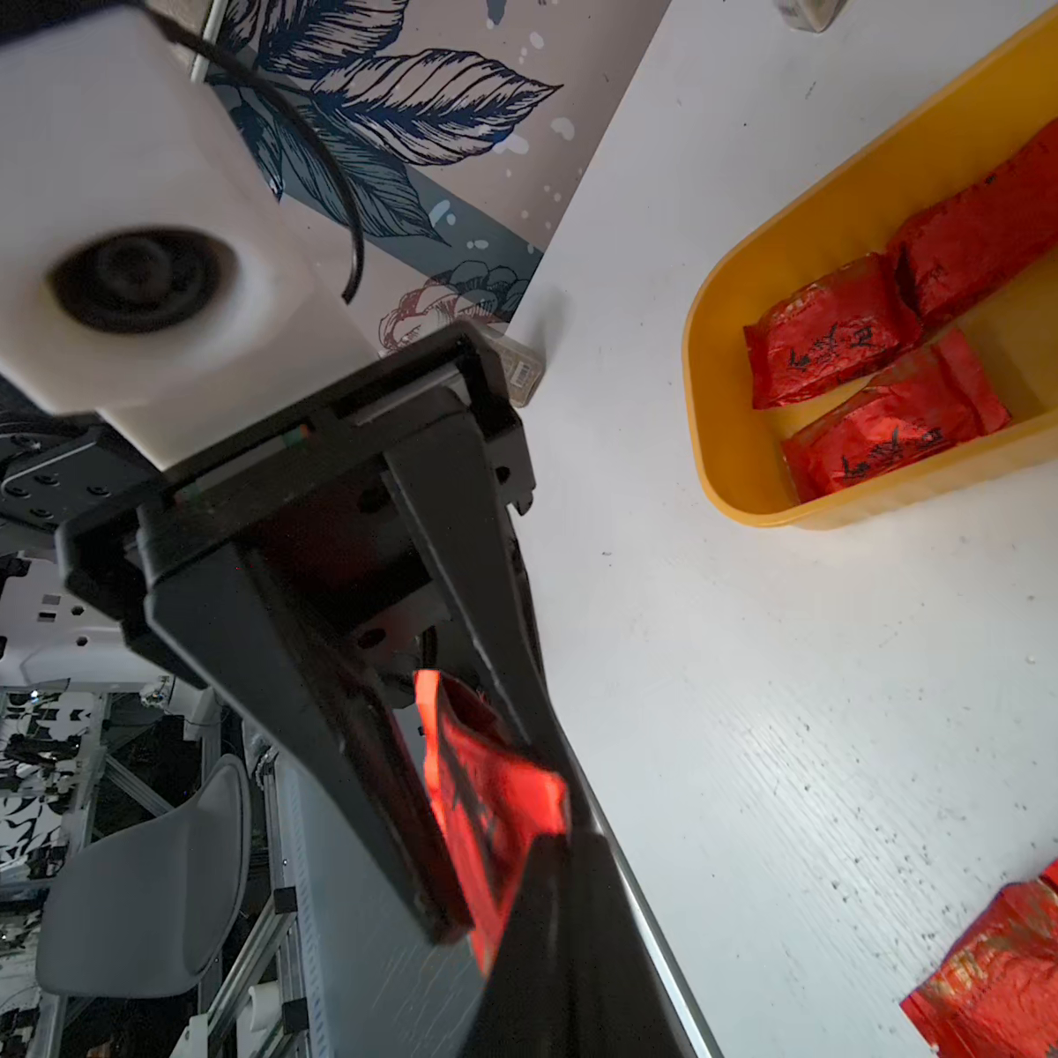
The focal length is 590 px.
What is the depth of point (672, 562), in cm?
41.8
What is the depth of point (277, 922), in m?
0.775
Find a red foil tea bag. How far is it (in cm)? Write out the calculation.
Position in the image: (839, 328)
Edge pixels: (799, 290), (845, 381)
Size in pixels = √((845 − 799)² + (381 − 290)²) = 102 px
Real size ≈ 5.7 cm
Distance from the camera = focal length × real size ÷ size in pixels = 590 × 5.7 ÷ 102 = 33.0 cm
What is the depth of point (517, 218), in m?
0.674
